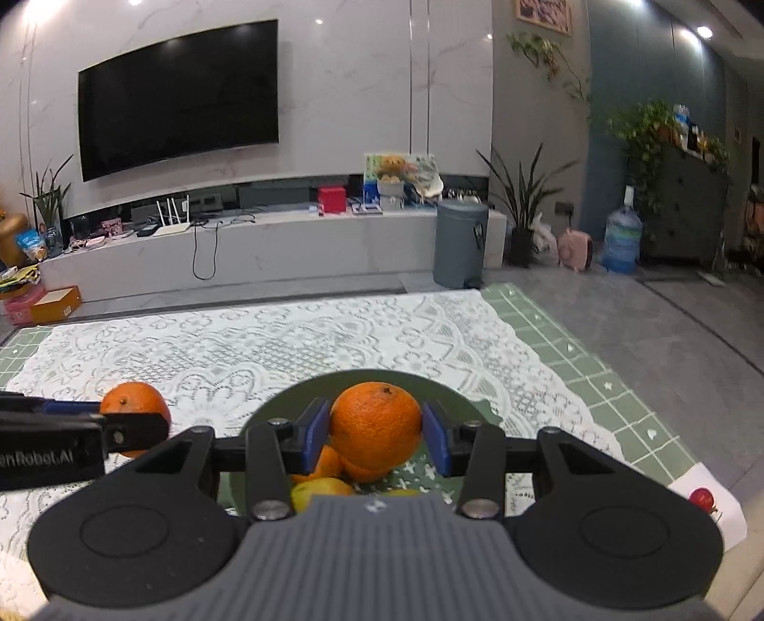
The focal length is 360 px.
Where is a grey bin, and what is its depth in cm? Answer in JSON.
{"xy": [462, 223], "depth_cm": 154.8}
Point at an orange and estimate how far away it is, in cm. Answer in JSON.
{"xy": [131, 397], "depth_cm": 15.2}
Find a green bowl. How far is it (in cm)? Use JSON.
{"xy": [287, 404], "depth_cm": 29.4}
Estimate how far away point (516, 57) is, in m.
1.601
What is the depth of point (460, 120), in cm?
176.6
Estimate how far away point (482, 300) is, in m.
0.633
